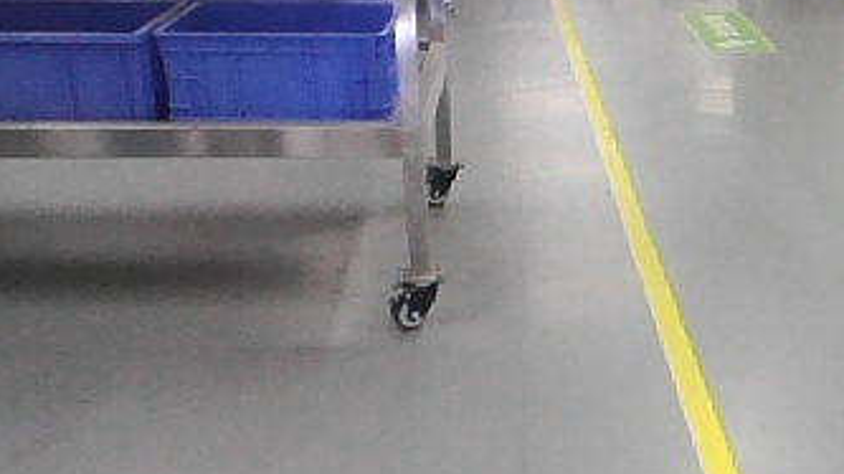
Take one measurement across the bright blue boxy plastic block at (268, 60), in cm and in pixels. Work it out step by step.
Actual size ≈ 40.4 cm
Edges: (163, 60), (394, 60)
Apparent size = 394 - 163 = 231 px
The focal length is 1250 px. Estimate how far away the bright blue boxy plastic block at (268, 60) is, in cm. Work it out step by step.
Distance = focal length · actual size / apparent size = 1250 · 40.4 / 231 = 218.6 cm
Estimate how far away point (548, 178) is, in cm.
318.4
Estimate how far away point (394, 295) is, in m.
2.391
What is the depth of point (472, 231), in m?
2.839
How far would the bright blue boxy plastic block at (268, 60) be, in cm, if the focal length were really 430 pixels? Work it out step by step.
Distance = focal length · actual size / apparent size = 430 · 40.4 / 231 = 75.2 cm
